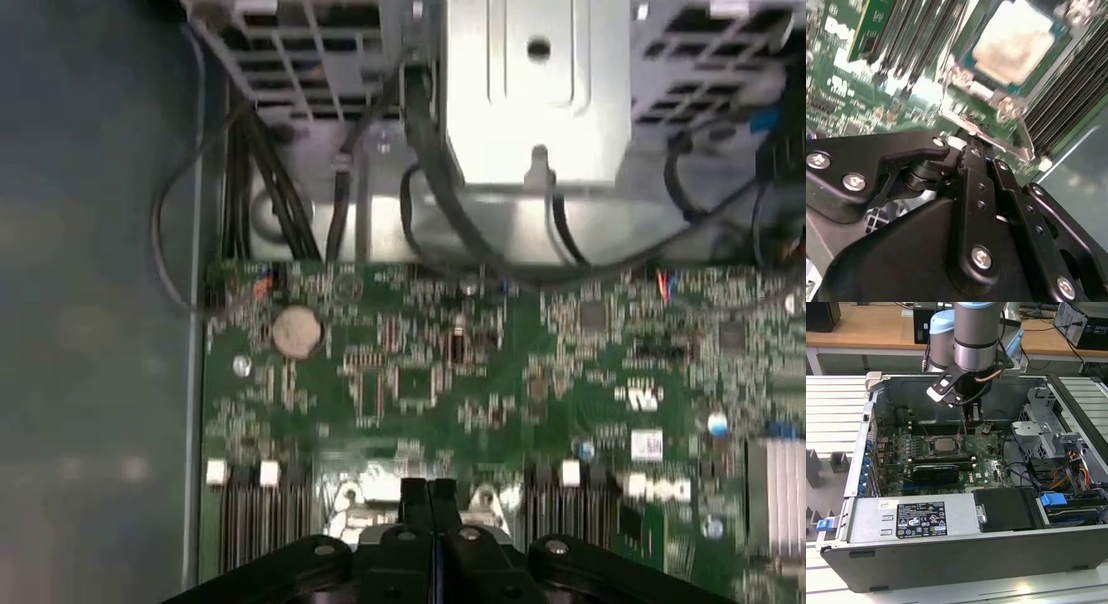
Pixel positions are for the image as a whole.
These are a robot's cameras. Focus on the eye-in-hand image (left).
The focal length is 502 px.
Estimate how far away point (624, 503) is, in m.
0.19
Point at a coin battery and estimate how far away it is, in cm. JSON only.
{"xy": [295, 329], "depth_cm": 20.3}
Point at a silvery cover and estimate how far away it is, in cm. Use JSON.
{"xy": [486, 501], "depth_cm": 20.3}
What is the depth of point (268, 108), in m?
0.21
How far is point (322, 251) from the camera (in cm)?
22.5
